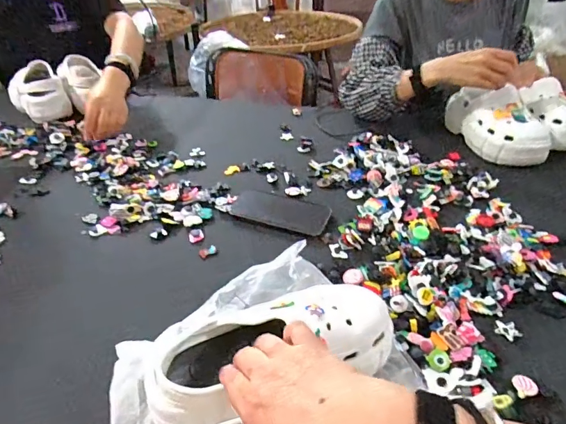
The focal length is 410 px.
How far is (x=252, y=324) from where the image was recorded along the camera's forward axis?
0.40m

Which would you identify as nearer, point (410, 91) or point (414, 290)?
point (414, 290)

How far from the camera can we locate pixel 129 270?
60.2 cm

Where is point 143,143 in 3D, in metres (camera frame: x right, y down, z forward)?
(-0.306, -0.150, 0.909)

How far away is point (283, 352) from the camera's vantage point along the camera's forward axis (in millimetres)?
313

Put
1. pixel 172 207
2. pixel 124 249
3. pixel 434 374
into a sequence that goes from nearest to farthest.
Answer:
pixel 434 374 < pixel 124 249 < pixel 172 207

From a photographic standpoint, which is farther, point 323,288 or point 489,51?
point 489,51

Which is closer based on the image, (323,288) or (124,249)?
(323,288)

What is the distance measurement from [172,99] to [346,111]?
0.48m

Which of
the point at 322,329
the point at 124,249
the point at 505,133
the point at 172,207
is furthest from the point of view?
the point at 505,133

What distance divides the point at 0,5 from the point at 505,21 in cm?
129.7

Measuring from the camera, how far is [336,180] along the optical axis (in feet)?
2.56

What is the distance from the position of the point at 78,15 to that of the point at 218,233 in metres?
0.91

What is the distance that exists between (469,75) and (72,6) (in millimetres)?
1046

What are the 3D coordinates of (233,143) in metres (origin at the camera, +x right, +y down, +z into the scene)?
(-0.111, -0.153, 0.926)

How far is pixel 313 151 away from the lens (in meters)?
0.86

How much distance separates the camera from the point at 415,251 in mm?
597

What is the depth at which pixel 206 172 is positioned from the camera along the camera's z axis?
2.648ft

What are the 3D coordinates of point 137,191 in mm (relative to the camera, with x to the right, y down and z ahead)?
(-258, -36, 734)

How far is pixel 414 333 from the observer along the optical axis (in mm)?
486

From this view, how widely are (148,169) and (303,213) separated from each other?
0.34m

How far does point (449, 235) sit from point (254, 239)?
0.29 m

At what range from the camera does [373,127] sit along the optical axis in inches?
36.69
